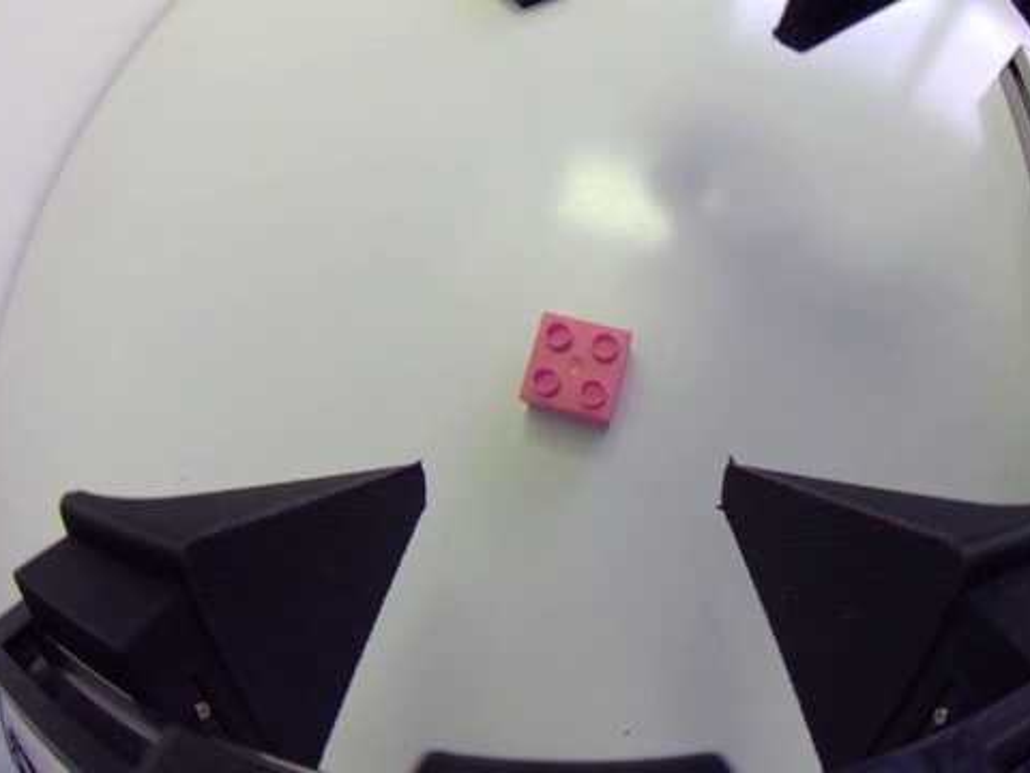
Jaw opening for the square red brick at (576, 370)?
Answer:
Roughly 3.1 centimetres
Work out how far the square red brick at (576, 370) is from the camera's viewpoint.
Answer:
Roughly 16.0 centimetres
